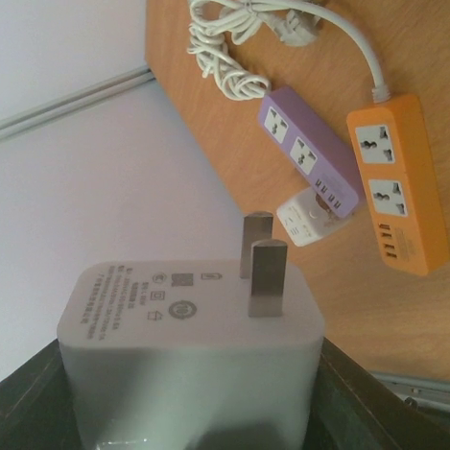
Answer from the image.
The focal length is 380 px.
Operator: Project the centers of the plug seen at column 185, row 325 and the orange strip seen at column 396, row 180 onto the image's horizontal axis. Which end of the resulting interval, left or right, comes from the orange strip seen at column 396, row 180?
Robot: right
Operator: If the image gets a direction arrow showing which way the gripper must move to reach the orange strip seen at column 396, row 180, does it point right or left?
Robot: right
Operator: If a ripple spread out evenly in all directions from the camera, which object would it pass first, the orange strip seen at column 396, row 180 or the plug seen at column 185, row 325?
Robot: the plug
